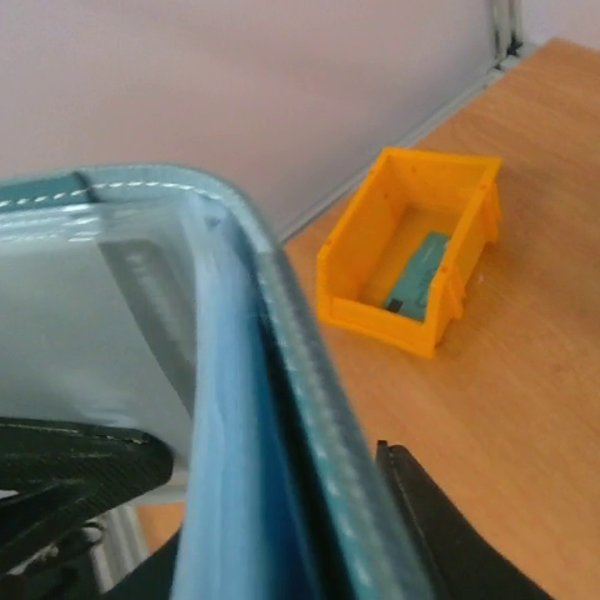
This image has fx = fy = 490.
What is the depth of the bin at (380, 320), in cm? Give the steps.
Actual span: about 18.4 cm
Edges: (366, 335), (450, 154)
Span in the image = sqrt((450 - 366)^2 + (335 - 154)^2) = 200 px
Depth = focal length * actual span / span in the image = 490 * 18.4 / 200 = 45.1 cm
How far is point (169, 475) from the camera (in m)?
0.114
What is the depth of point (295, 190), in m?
0.629
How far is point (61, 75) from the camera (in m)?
0.426
